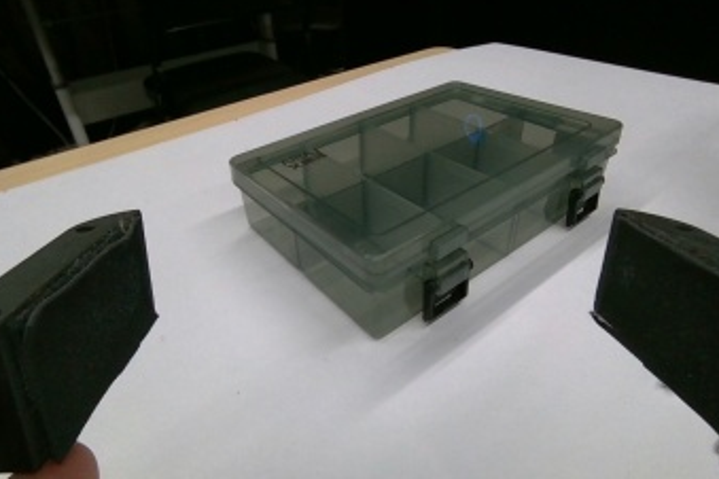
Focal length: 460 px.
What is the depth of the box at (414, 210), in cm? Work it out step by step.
Actual span ≈ 20.5 cm
Opposite edges: (282, 255), (615, 142)
Apparent span = sqrt((615 - 282)^2 + (255 - 142)^2) = 352 px
Depth = focal length * actual span / apparent span = 460 * 20.5 / 352 = 26.8 cm
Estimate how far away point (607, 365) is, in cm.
19.3
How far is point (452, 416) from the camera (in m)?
0.179
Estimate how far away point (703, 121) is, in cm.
38.4
